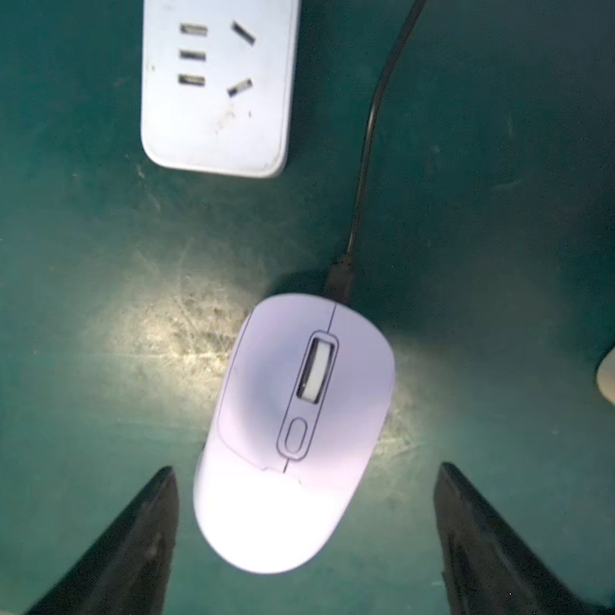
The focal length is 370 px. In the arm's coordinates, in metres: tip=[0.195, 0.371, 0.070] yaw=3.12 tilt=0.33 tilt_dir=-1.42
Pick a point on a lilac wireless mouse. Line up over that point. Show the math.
Lilac wireless mouse: at (299, 430)
Where the gripper would land: (318, 466)
Error right in the picture ≈ -0.005 m
Error up in the picture ≈ 0.010 m
Picture right, in the arm's axes = (cos(yaw), sin(yaw)) = (cos(3.12), sin(3.12)) = (-1.000, 0.022)
Picture up, in the arm's axes = (-sin(yaw), cos(yaw)) = (-0.022, -1.000)
Move = error right * picture right + error up * picture up = -0.005 * (-1.000, 0.022) + 0.010 * (-0.022, -1.000) = (0.005, -0.010) m
Goal = tip + move = (0.195, 0.371) + (0.005, -0.010) = (0.200, 0.361) m
Length of the move = sqrt(0.005^2 + (-0.010)^2) = 0.011 m
Already lined up (within 0.02 m)? 0.011 < 0.02, so yes
